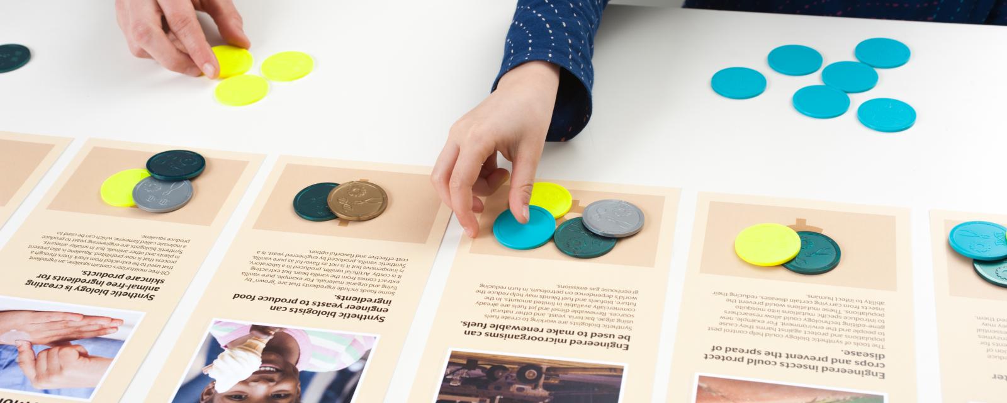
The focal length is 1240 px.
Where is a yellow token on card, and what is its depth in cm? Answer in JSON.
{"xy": [768, 244], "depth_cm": 72.6}
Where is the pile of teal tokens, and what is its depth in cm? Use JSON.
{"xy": [831, 82], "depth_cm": 85.2}
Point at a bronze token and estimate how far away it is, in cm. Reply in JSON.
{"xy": [357, 201], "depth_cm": 78.3}
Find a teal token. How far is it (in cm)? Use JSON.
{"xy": [525, 231], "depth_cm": 75.5}
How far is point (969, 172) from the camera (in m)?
0.772
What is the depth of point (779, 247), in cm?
72.3
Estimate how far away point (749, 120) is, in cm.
83.2
